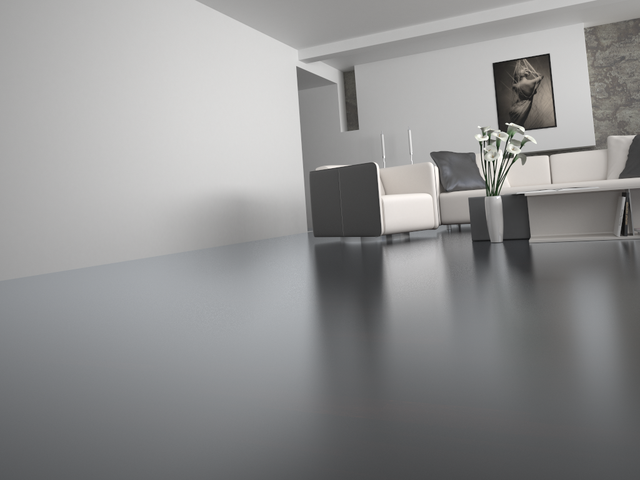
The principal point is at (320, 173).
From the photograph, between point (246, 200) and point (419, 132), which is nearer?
point (246, 200)

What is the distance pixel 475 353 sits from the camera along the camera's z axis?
3.68 feet

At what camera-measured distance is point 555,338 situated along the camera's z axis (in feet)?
3.92

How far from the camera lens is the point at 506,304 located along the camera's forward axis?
1.60 metres

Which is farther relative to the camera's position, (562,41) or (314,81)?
(314,81)

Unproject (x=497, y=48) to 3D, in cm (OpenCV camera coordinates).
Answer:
(250, -176, 772)

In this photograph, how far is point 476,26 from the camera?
21.8ft

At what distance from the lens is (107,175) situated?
14.2ft

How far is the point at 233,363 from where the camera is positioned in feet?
3.86

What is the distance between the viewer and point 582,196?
11.9 ft

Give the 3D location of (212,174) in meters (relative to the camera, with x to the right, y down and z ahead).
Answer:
(-1.09, 0.01, 5.57)

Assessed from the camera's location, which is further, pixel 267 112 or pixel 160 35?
pixel 267 112

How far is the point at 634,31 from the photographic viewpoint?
7246 mm

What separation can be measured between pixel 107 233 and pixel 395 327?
3.42 metres

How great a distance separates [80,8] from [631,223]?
415 cm

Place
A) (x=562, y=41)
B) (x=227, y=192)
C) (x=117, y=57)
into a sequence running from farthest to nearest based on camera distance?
(x=562, y=41) → (x=227, y=192) → (x=117, y=57)

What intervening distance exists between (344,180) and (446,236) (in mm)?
979

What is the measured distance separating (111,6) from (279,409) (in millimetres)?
4379

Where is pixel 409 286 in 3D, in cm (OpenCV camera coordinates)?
(34, 42, 206)

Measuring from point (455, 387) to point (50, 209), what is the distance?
11.8ft

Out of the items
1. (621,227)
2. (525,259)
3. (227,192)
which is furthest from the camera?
(227,192)

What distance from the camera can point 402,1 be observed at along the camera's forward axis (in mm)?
6026

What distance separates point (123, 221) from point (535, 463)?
4.22m
